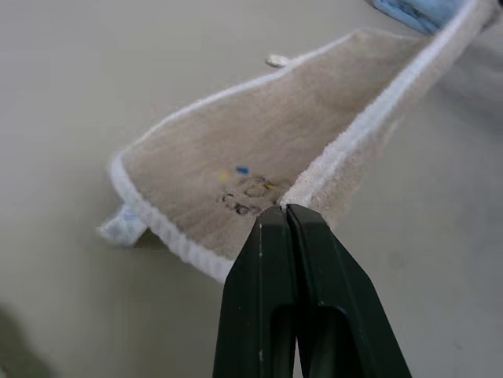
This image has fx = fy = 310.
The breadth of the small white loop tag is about 2.6cm.
